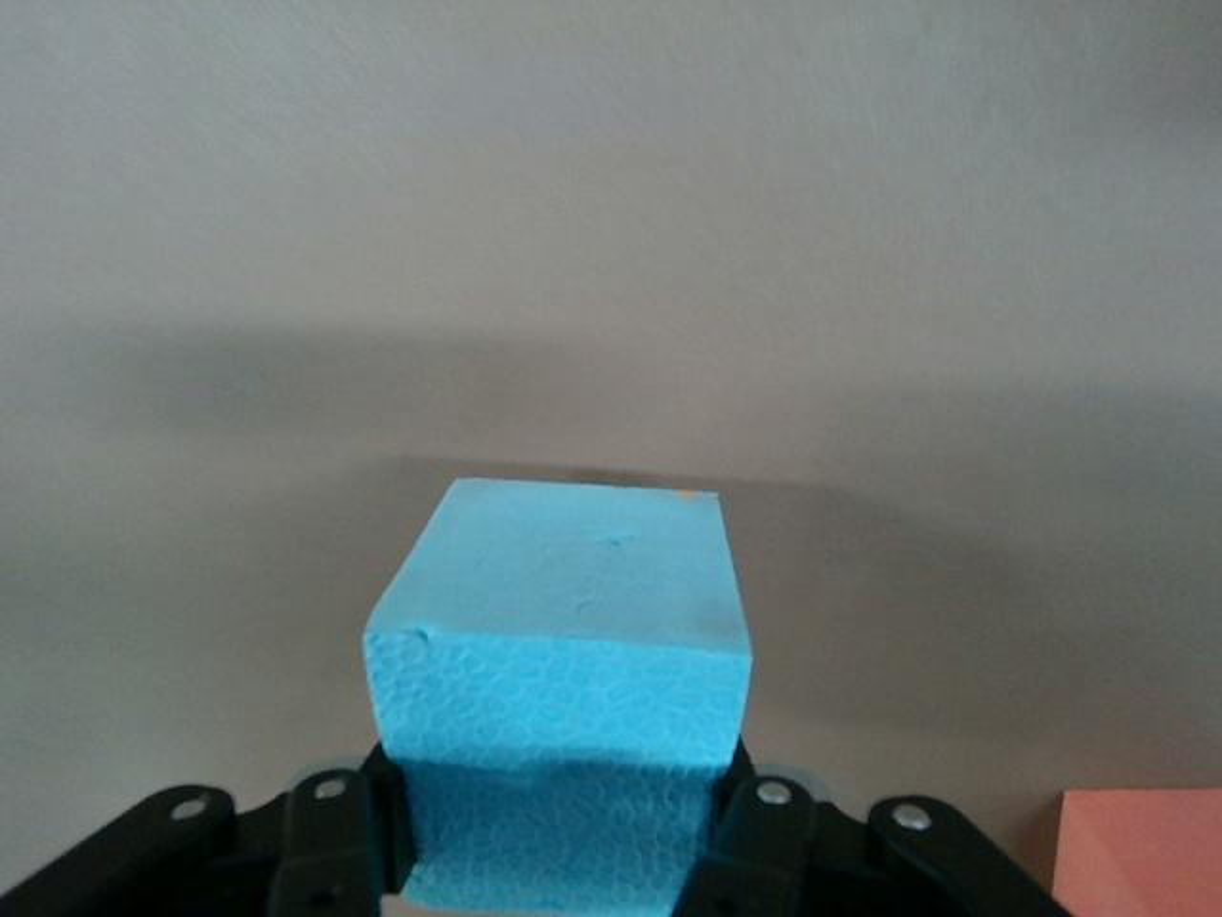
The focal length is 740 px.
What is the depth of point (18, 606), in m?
0.25
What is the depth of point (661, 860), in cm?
12.3
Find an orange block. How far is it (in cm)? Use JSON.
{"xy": [1138, 851], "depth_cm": 22.3}
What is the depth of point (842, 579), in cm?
22.4
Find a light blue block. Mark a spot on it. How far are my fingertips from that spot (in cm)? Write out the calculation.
Where the fingertips would meet: pixel (570, 746), depth ≈ 16.4 cm
Light blue block: pixel (558, 648), depth ≈ 11.0 cm
Ahead = object depth − fingertip depth = 11.0 − 16.4 = -5.4 cm
Right of the fingertips ≈ 0.2 cm
Down from the fingertips ≈ -3.5 cm
Distance = √(ahead² + right² + down²) = √((-5.4)² + 0.2² + (-3.5)²) = 6.4 cm
